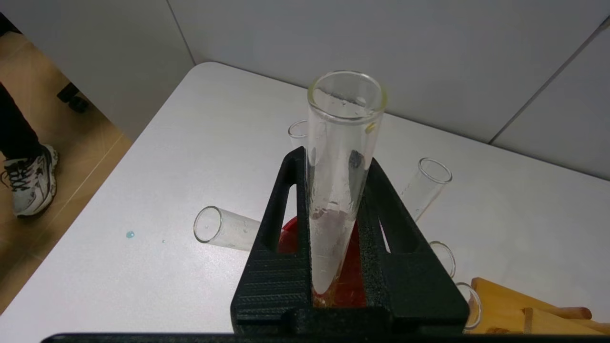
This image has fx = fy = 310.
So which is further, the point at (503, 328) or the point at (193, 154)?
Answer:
The point at (193, 154) lies farther out.
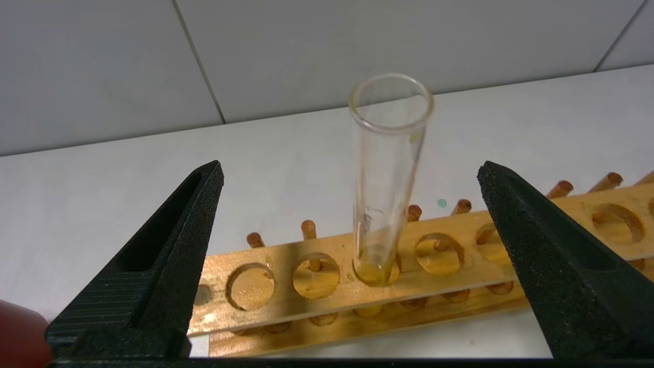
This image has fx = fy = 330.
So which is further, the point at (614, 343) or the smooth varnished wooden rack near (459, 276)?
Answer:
The smooth varnished wooden rack near (459, 276) lies farther out.
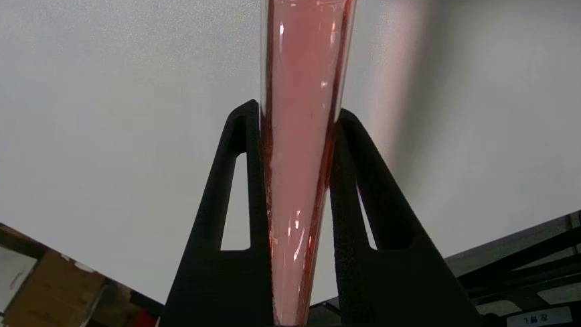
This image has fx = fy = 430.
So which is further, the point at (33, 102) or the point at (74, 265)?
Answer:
The point at (74, 265) lies farther out.
